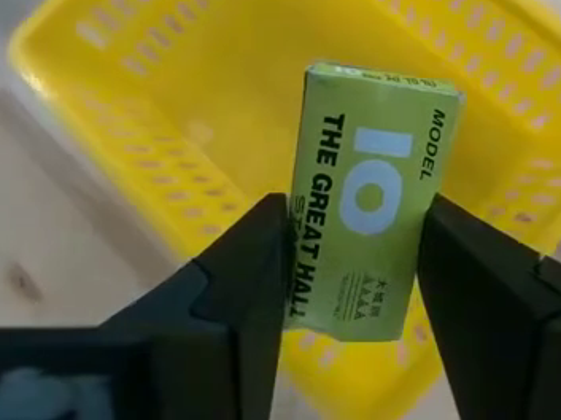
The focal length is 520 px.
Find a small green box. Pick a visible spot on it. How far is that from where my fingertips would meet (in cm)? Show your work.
Where the fingertips would meet: pixel (362, 222), depth ≈ 10.9 cm
Small green box: pixel (366, 241), depth ≈ 9.6 cm
Ahead = object depth - fingertip depth = 9.6 - 10.9 = -1.3 cm
Right of the fingertips ≈ -0.1 cm
Down from the fingertips ≈ 0.1 cm
Distance = √(ahead² + right² + down²) = √((-1.3)² + (-0.1)² + 0.1²) = 1.3 cm
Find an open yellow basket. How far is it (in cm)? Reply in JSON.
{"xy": [205, 88], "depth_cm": 20.3}
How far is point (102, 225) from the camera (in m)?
0.200
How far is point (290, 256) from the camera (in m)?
0.093
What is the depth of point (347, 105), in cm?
8.8
